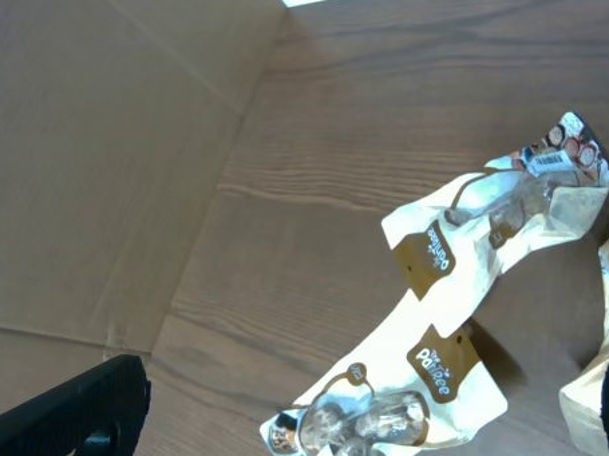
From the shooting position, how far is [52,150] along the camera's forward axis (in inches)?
20.33

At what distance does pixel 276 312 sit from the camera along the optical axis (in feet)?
1.755

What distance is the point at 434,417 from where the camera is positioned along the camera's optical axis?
35.7cm

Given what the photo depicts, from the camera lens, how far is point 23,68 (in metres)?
0.490

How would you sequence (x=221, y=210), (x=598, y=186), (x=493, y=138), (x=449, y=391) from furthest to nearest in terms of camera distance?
(x=221, y=210) → (x=493, y=138) → (x=449, y=391) → (x=598, y=186)

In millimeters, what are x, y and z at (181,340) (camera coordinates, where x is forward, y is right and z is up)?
(608, -164, -152)

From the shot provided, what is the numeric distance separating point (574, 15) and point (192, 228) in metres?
0.564

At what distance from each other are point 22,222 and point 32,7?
0.752 ft

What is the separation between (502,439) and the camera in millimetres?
352

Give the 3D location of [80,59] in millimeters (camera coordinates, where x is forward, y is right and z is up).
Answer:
(530, -256, 195)

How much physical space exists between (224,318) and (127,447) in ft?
1.626

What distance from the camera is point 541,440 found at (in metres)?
0.335

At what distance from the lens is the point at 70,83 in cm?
52.4

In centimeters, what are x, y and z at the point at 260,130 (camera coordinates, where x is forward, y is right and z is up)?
(68.0, -6.6, 15.0)

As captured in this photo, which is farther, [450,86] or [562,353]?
[450,86]

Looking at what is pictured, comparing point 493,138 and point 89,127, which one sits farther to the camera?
point 89,127

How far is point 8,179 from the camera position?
489 millimetres

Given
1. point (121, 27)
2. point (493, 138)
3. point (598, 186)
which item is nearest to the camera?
point (598, 186)

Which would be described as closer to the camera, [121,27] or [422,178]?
[422,178]

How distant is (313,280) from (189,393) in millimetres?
219

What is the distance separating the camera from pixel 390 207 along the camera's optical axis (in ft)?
1.631

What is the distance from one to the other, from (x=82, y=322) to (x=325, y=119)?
405 mm

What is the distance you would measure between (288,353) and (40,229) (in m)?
0.310
